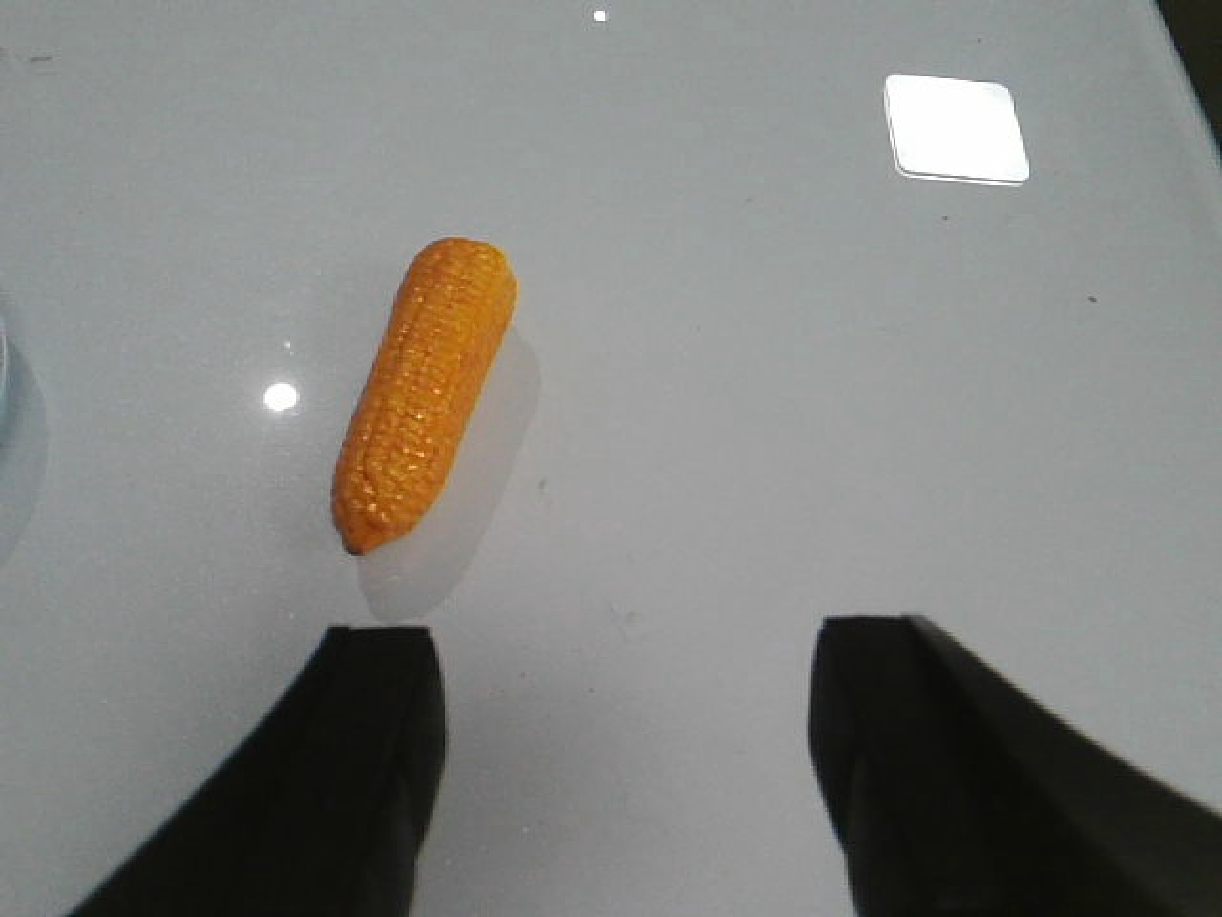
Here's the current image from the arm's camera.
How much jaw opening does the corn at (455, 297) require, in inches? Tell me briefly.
The width of the corn at (455, 297) is 1.5 in.
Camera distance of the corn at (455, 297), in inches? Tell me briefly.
The corn at (455, 297) lies at roughly 14.1 in from the camera.
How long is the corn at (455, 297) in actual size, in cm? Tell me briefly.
The overall length of the corn at (455, 297) works out to 13.0 cm.
